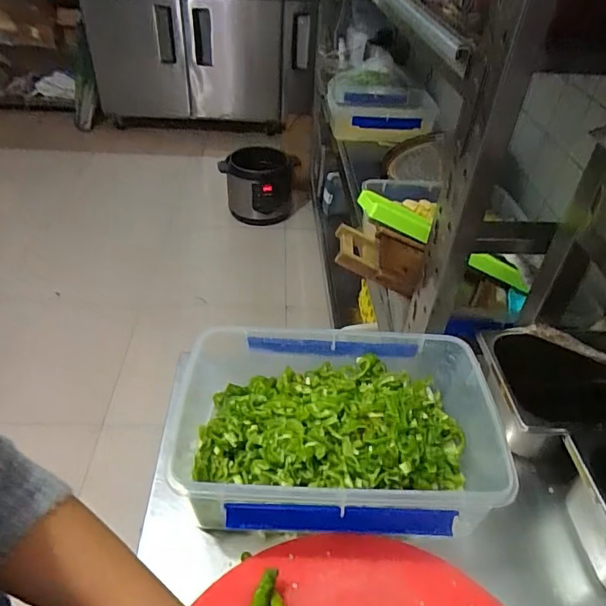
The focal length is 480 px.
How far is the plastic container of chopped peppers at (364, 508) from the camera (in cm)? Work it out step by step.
Edge pixels: (167, 450), (514, 459)
True size ≈ 43.1 cm
Size in pixels = √((514 - 167)² + (459 - 450)²) = 347 px
Depth = focal length · true size / size in pixels = 480 · 43.1 / 347 = 59.6 cm
